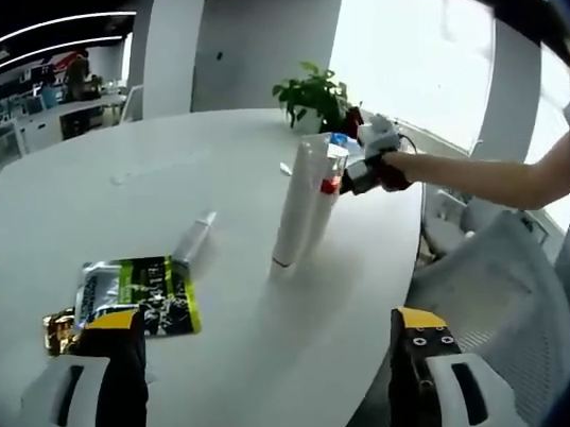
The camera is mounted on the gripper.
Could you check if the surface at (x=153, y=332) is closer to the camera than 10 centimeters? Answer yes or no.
no
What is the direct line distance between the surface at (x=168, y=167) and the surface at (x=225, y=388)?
Looks like 49.7 centimeters.
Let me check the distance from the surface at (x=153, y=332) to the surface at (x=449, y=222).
They're about 190.8 centimeters apart.
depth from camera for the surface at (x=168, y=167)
Roughly 49.6 centimeters from the viewpoint.
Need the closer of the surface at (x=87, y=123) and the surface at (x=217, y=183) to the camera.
The surface at (x=217, y=183) is closer.
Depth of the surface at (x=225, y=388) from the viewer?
Around 16.0 centimeters.
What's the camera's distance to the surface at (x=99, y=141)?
That's 58.3 centimeters.
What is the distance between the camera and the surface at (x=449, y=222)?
The camera is 143.0 centimeters from the surface at (x=449, y=222).
